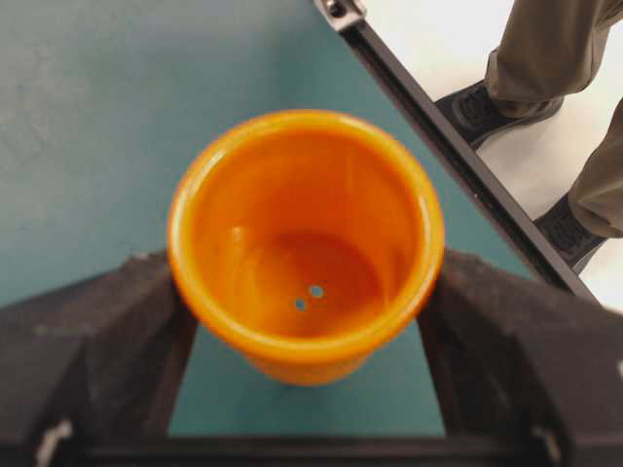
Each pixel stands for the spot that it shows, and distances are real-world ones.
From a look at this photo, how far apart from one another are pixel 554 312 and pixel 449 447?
28 millimetres

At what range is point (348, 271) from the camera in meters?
0.167

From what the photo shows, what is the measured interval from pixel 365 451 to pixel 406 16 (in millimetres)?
1159

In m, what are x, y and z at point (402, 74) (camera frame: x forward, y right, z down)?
(0.245, 0.040, -0.061)

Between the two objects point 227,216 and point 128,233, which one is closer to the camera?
point 227,216

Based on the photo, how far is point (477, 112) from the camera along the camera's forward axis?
1.052 meters

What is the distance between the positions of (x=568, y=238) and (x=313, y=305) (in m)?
0.895

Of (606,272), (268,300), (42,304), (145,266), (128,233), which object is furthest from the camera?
(606,272)

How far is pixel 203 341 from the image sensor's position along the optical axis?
21.0cm

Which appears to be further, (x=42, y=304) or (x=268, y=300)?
(x=268, y=300)

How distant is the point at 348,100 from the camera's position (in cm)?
23.9

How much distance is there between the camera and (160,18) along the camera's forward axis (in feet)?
0.871

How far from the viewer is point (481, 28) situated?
1.130 metres

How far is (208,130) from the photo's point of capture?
24.2 centimetres

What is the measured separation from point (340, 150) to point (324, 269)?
0.040 meters

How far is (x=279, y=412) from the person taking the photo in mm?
200

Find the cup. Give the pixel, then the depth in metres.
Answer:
(305, 242), 0.168 metres

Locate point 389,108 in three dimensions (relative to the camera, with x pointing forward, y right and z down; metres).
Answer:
(0.235, 0.034, -0.046)
